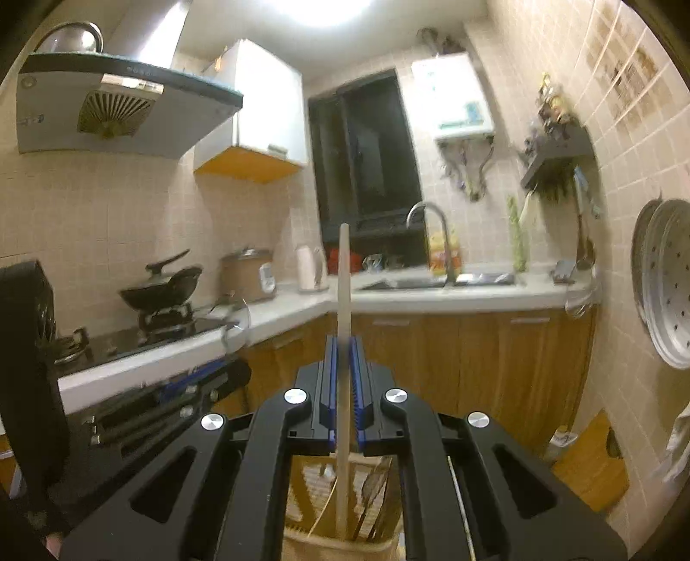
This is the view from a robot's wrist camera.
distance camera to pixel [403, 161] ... 1.5 m
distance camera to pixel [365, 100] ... 1.5 m
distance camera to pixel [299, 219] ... 1.6 m
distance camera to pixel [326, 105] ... 1.7 m
